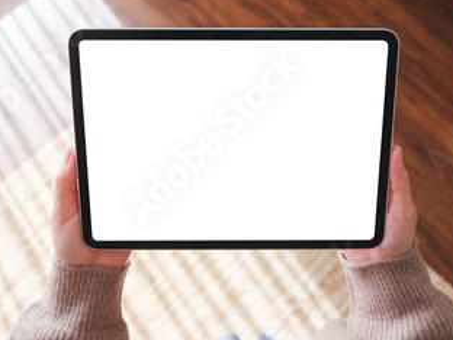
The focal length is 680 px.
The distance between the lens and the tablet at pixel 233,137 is 552 millimetres.
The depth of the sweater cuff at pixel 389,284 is 568 millimetres.
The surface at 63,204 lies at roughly 566 millimetres from the camera.
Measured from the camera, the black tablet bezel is 526 millimetres away.
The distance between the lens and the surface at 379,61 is 533 millimetres.
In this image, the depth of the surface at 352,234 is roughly 568 millimetres.
